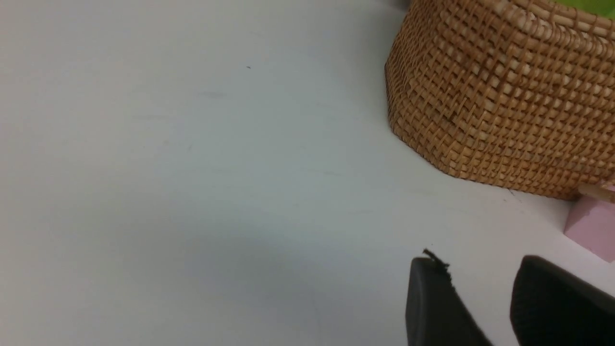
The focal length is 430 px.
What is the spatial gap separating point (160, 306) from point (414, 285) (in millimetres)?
132

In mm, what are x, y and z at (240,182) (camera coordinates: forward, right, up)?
(255, -41, -3)

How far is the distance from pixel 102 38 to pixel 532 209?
332mm

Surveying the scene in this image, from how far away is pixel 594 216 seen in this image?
0.284 meters

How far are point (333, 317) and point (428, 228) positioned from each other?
9.3 centimetres

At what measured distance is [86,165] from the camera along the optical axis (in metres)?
0.236

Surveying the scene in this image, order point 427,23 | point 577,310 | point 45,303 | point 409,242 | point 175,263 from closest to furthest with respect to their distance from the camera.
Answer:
point 577,310, point 45,303, point 175,263, point 409,242, point 427,23

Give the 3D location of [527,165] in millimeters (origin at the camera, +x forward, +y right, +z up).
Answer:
(299, 149, 9)

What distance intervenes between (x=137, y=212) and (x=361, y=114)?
183 mm

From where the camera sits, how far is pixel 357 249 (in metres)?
0.244

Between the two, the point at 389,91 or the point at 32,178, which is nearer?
the point at 32,178

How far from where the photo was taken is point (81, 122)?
25.6 cm

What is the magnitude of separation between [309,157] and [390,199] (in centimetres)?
6.0

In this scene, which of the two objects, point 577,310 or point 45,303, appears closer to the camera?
point 577,310

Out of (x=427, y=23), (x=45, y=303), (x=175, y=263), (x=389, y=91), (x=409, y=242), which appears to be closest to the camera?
(x=45, y=303)

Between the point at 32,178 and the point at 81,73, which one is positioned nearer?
the point at 32,178

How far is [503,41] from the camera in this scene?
0.245 meters

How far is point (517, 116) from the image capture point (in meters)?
0.270

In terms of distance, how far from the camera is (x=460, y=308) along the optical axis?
87mm

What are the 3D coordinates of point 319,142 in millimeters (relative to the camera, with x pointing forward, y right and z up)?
(299, 7, 24)

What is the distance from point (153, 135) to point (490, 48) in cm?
20.5

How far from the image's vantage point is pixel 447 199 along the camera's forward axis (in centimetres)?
29.3

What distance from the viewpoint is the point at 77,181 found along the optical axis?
0.747 feet
